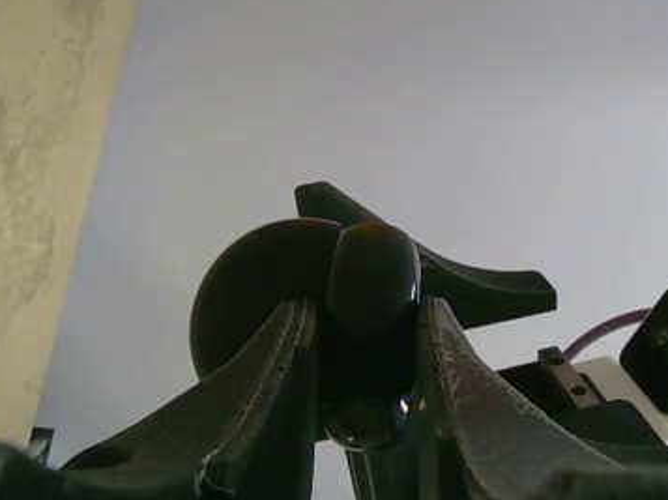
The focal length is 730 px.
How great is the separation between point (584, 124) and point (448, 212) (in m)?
0.18

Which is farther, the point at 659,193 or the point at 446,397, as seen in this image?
the point at 659,193

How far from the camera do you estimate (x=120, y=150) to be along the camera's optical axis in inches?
29.11

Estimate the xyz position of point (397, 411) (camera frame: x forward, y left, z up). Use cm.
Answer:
(14.7, -1.3, -3.2)

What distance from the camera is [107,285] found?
761 mm

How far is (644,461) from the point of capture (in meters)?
0.21

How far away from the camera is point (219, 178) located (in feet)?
2.47

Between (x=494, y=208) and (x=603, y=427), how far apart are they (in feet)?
1.84

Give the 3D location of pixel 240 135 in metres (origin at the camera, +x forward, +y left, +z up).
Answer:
(0.747, 0.094, 0.117)

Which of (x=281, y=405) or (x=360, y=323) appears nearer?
(x=281, y=405)

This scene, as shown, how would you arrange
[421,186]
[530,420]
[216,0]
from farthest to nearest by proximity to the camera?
1. [421,186]
2. [216,0]
3. [530,420]

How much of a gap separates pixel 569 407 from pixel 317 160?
527 mm

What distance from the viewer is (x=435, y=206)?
2.558ft

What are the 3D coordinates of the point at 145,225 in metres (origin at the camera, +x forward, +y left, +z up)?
(0.754, 0.188, 0.026)

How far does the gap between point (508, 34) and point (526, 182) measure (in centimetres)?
16.2

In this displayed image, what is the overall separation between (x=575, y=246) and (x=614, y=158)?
10.9 cm

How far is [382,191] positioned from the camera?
0.77m

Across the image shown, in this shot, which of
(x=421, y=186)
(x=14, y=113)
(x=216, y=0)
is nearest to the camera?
(x=14, y=113)

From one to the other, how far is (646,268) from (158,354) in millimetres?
549

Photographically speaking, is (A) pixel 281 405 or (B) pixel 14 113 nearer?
(A) pixel 281 405

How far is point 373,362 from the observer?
144mm

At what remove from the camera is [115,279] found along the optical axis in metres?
0.76

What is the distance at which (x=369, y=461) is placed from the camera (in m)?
0.19
